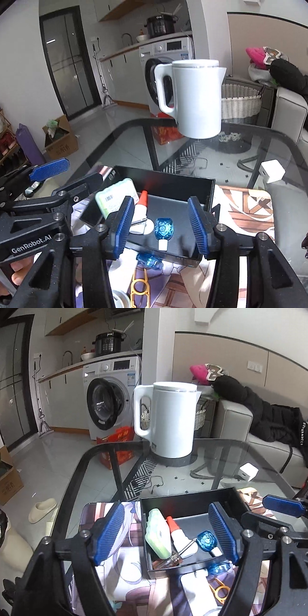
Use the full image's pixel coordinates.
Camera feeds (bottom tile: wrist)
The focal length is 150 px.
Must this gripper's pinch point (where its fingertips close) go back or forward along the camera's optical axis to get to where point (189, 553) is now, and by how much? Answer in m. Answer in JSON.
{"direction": "forward", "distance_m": 0.065}

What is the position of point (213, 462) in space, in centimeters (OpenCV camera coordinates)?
(18.8, 0.0, 43.5)

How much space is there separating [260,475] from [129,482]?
0.41 meters

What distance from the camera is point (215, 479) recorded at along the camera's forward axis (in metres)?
0.37

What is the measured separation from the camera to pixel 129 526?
0.841 ft

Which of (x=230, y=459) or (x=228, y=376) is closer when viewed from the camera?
(x=230, y=459)

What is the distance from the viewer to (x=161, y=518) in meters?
0.22

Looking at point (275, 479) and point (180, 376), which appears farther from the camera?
point (180, 376)

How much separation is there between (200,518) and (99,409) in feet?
4.29

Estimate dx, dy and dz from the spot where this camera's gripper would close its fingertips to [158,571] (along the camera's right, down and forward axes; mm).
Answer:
(-10, 88, 5)

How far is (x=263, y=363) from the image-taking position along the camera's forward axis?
0.93 m

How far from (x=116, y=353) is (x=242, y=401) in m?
1.12

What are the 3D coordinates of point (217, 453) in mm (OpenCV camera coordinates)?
(225, -31, 480)

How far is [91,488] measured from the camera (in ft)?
1.15

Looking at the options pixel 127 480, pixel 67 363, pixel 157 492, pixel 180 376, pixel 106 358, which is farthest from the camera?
pixel 67 363

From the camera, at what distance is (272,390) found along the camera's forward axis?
104.2 centimetres

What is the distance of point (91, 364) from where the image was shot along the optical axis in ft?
3.40

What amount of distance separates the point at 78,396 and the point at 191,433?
1.52m

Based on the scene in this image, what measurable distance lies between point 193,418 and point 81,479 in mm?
382

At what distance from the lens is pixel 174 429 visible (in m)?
0.41

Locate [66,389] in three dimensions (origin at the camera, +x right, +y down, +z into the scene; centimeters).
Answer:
(-108.7, -87.5, 138.2)

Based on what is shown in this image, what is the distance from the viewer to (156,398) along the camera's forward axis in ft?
1.25

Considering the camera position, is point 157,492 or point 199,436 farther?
point 199,436

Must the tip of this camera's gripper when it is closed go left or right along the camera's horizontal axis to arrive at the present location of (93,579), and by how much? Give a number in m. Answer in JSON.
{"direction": "left", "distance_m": 0.039}

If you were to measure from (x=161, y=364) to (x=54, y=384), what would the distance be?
1.45 m

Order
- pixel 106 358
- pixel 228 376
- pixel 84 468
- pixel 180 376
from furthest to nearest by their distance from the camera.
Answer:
pixel 180 376
pixel 106 358
pixel 228 376
pixel 84 468

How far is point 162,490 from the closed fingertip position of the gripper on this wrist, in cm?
21.5
